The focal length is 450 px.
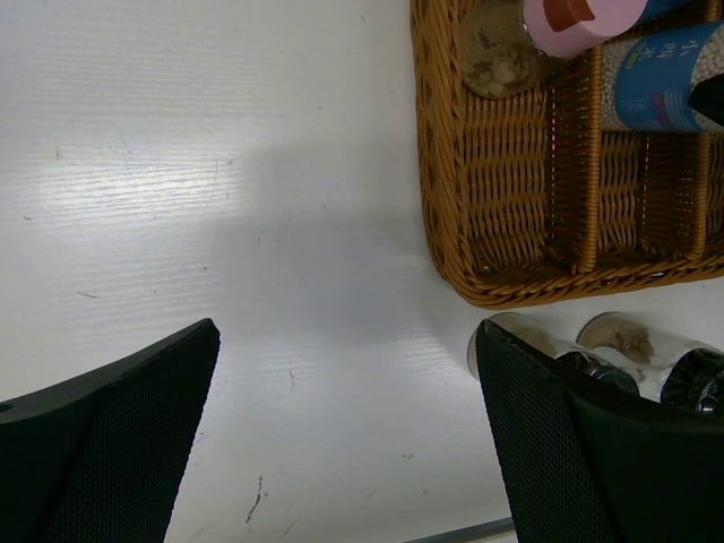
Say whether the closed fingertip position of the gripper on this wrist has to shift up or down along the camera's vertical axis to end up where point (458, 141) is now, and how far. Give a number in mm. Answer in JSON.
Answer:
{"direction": "up", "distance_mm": 96}

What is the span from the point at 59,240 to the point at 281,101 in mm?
166

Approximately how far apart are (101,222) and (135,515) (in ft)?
0.766

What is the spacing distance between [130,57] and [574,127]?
11.25 inches

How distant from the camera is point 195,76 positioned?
0.904 feet

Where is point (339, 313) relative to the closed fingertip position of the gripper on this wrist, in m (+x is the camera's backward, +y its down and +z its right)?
(-0.178, 0.011, -0.010)

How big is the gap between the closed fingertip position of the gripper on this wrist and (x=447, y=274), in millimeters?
144

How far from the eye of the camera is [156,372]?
10.5 centimetres

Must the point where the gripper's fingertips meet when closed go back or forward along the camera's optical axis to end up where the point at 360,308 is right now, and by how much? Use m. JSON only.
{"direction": "forward", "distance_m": 0.180}

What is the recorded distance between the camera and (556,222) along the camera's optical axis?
0.328 metres

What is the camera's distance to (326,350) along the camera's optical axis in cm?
33.0

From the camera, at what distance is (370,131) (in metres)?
0.306

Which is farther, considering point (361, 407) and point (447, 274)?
point (361, 407)

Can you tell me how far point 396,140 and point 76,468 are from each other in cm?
27.7

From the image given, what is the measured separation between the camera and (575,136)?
296 mm

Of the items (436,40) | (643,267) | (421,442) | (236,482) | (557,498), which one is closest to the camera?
(557,498)

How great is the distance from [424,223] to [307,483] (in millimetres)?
222

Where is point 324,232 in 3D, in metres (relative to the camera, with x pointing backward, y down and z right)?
(-0.313, -0.030, -0.027)

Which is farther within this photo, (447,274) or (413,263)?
(413,263)

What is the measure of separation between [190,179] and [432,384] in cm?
23.5

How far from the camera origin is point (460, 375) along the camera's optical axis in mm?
360

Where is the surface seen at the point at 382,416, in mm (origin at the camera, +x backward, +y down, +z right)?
(-352, 112, 17)

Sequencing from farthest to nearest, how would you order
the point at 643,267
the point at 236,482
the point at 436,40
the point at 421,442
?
the point at 421,442 → the point at 236,482 → the point at 643,267 → the point at 436,40

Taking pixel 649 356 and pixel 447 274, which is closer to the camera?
pixel 447 274

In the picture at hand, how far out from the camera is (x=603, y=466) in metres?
0.068

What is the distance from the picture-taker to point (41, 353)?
0.287 m

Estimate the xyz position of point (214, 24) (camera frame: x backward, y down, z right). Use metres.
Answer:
(-0.272, -0.155, -0.091)
